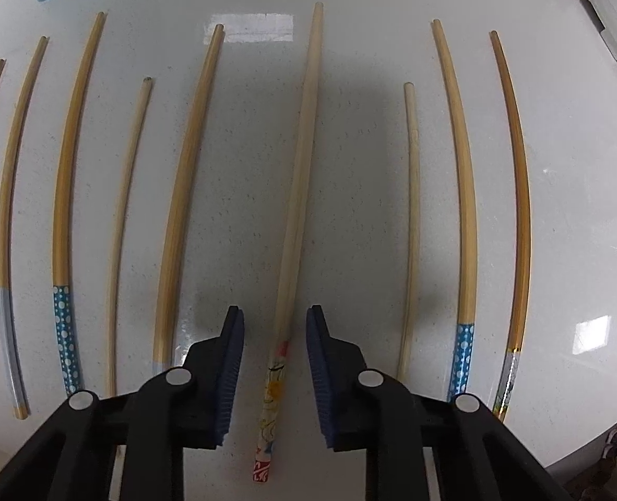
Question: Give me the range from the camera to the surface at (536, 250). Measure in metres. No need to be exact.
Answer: The surface at (536, 250) appears at a camera distance of 0.14 metres.

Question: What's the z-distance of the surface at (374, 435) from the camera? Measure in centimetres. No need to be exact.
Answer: The surface at (374, 435) has a depth from the camera of 6 centimetres.

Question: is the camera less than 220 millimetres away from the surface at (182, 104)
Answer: yes

